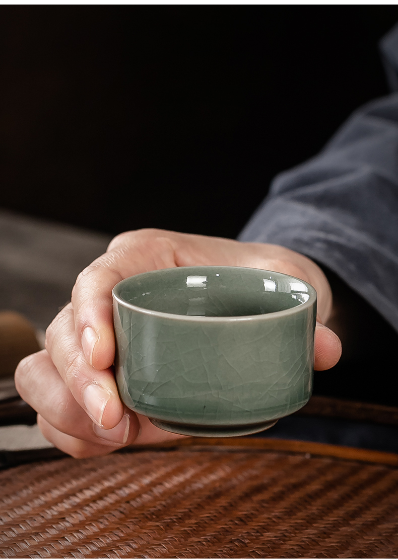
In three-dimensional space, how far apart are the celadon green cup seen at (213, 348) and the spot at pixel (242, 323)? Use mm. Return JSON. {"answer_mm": 13}
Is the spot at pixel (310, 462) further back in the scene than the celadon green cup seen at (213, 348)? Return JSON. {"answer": true}
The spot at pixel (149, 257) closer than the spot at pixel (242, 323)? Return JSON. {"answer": false}
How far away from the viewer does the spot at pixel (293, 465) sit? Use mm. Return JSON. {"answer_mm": 404}
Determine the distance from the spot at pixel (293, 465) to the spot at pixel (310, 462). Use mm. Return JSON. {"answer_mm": 10}
